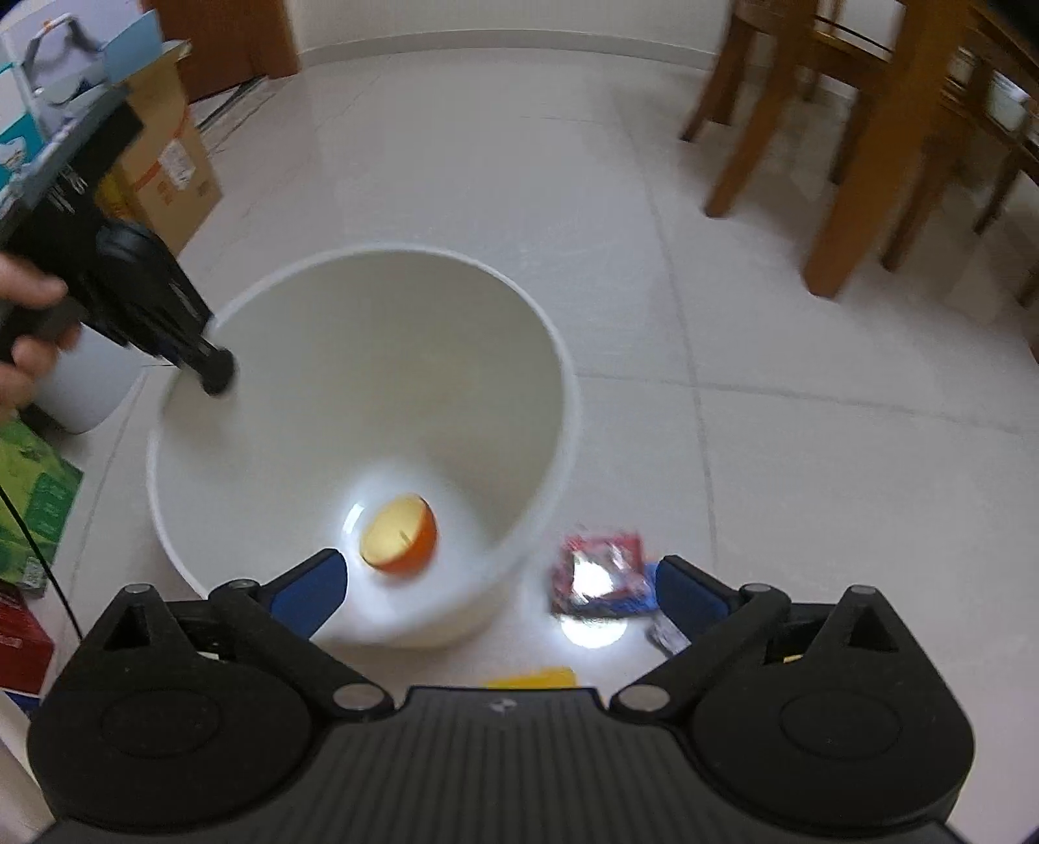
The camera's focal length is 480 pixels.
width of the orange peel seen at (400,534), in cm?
About 6.5 centimetres, judging by the image.

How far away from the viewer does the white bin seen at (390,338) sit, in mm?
Depth: 355 millimetres.

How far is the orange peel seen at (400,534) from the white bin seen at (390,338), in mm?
Estimated: 165 millimetres.

